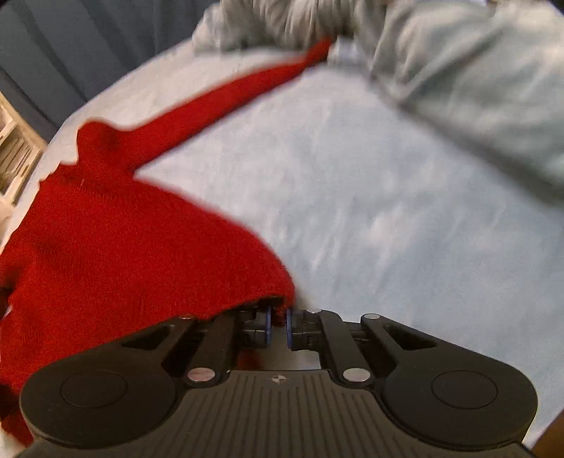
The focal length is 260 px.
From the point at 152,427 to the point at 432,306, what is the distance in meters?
0.18

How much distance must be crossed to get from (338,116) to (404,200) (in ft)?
0.48

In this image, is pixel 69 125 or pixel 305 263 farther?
pixel 69 125

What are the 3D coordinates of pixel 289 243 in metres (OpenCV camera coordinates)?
(0.007, 0.005, 0.216)

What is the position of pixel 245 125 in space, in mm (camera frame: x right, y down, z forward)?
(-47, -151, 333)

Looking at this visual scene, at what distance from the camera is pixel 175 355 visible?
0.222 feet

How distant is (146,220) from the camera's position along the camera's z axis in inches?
8.68

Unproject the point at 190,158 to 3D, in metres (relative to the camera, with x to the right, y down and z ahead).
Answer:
(-0.119, -0.105, 0.327)

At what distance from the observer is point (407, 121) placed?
0.845ft

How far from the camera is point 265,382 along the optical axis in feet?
0.18

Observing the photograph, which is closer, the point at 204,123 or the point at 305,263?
the point at 305,263

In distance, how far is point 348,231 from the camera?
207mm

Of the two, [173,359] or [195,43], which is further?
[195,43]

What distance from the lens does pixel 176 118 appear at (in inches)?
14.50

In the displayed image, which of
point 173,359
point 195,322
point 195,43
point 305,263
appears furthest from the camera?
point 195,43

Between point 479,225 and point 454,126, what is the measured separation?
0.12m

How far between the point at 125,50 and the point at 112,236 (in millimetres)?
1193

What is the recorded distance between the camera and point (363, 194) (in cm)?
22.2

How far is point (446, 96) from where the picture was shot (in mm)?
209

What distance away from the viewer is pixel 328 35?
0.36 meters

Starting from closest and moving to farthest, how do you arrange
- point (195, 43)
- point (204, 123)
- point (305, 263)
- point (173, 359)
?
point (173, 359), point (305, 263), point (204, 123), point (195, 43)

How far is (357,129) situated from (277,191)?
11.9 centimetres

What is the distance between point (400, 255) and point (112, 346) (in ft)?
0.61
